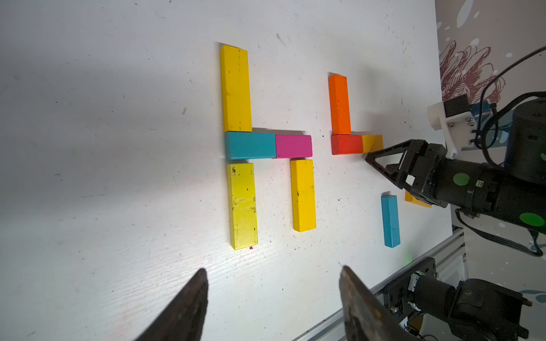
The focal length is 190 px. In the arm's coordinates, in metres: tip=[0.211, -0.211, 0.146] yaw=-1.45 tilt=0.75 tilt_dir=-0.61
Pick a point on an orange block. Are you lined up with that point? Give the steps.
Orange block: pixel (336, 81)
Going straight down, the gripper lands at: (208, 224)
Gap right in the picture ≈ 0.189 m
Gap up in the picture ≈ 0.190 m
Picture right, in the arm's axes = (cos(yaw), sin(yaw)) = (cos(-1.45), sin(-1.45)) = (0.121, -0.993)
Picture up, in the arm's axes = (-sin(yaw), cos(yaw)) = (0.993, 0.121)
Move = gap right · picture right + gap up · picture up = 0.189 · (0.121, -0.993) + 0.190 · (0.993, 0.121) = (0.212, -0.165) m
New position = tip + move = (0.211, -0.211) + (0.212, -0.165) = (0.423, -0.376) m
Length of the move = √(0.212² + (-0.165)²) = 0.269 m
Lined up (within 0.02 m)? 0.269 ≥ 0.02, so no
